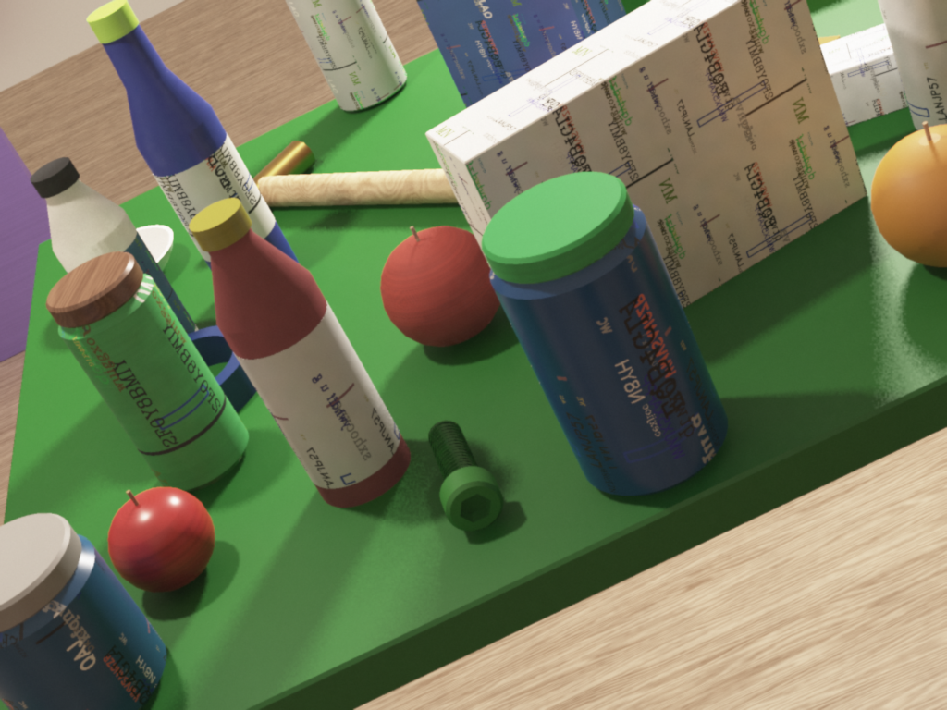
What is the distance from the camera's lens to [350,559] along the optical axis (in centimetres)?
83.3

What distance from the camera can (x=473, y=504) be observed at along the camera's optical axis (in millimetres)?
806

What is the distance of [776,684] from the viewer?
1.845m

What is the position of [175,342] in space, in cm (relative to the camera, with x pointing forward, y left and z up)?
(91.4, 17.7, 0.7)

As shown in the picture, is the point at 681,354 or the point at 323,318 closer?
the point at 681,354

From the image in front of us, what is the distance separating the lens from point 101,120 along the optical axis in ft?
15.441

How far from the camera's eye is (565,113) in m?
0.820

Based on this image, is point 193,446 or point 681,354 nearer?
point 681,354

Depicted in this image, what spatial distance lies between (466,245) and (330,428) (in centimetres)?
16.1

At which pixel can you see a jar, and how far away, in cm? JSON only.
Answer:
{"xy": [148, 371], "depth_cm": 90.3}

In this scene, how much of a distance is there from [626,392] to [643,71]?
196 mm

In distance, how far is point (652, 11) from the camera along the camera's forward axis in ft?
2.848

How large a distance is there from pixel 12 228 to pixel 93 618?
278.7 cm

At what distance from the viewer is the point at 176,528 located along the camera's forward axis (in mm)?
848

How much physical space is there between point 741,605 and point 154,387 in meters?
1.227

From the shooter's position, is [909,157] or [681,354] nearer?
[681,354]

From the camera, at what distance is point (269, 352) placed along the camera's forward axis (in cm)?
81.4

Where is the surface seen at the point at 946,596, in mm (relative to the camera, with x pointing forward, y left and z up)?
(1846, -568, -291)

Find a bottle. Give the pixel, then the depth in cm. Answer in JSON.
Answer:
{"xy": [178, 130], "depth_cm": 106.3}
